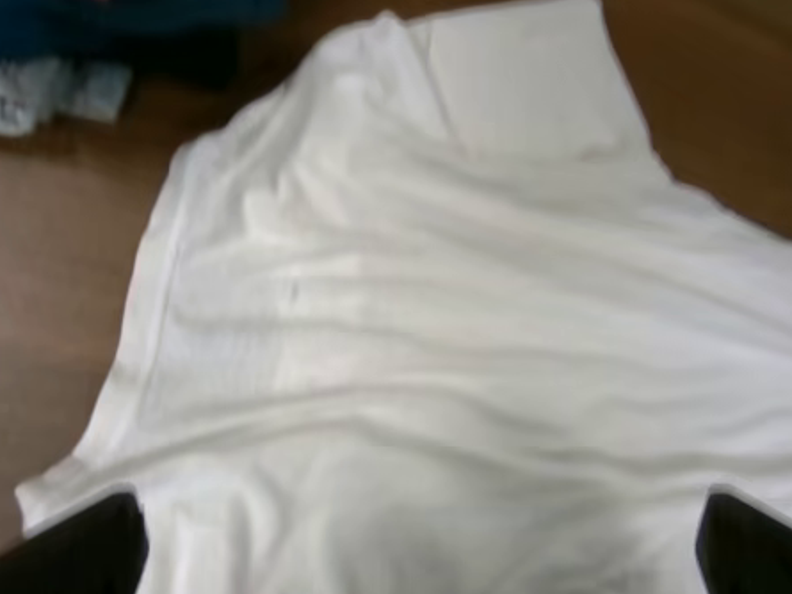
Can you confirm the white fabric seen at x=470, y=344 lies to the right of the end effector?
Yes.
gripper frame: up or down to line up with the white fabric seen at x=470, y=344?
Down.
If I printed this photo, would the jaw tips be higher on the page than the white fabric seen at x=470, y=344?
No.
